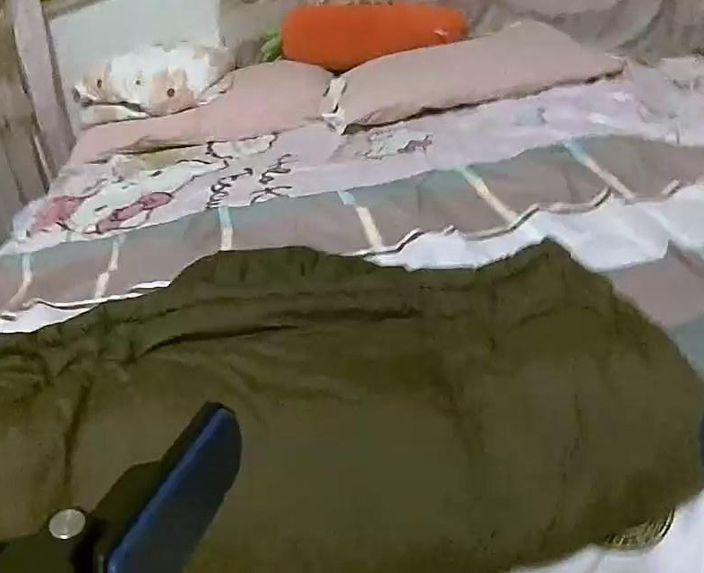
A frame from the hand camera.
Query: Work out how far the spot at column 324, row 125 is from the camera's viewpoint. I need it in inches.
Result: 47.6 in.
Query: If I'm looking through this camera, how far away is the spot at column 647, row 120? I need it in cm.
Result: 96.4 cm.
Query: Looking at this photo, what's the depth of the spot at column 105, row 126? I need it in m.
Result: 1.270 m.
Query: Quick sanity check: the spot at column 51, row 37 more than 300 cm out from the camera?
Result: Nope.
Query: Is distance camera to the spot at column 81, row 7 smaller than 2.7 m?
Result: Yep.
